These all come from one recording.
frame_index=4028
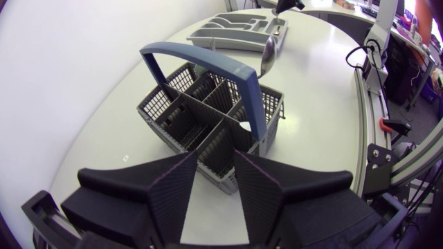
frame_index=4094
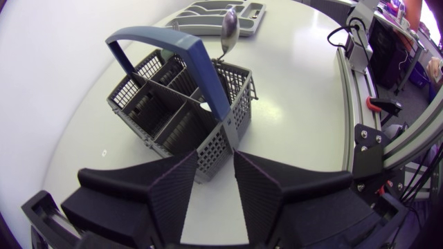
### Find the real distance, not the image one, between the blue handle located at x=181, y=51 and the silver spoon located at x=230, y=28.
Around 8.7 cm

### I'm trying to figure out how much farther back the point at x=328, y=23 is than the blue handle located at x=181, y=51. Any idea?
Around 33.7 cm

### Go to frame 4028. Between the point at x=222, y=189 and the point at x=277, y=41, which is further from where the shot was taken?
The point at x=277, y=41

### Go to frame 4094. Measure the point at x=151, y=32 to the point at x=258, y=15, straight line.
Around 49.6 cm

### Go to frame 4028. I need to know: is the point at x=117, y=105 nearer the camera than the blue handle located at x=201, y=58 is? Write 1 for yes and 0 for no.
0

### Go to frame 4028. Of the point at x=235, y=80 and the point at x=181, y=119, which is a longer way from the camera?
The point at x=181, y=119

